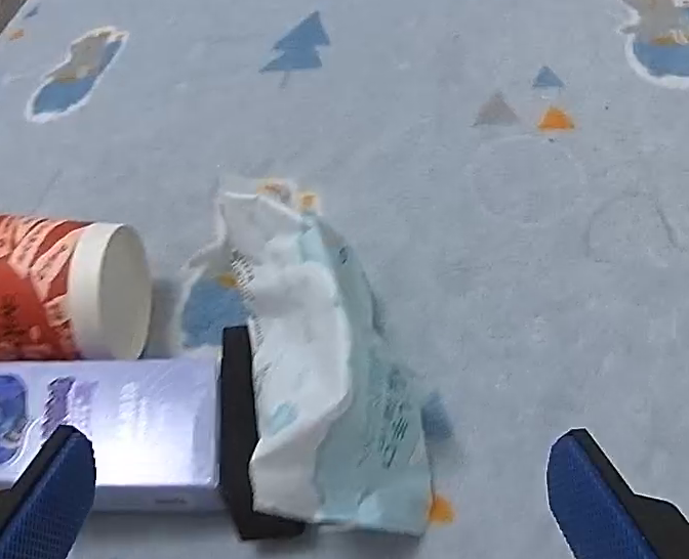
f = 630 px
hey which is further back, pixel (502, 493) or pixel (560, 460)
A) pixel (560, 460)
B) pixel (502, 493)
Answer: B)
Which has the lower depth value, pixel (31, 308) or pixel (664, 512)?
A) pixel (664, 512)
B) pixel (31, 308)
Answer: A)
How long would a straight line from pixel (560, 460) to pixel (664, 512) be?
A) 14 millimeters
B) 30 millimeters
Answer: B)
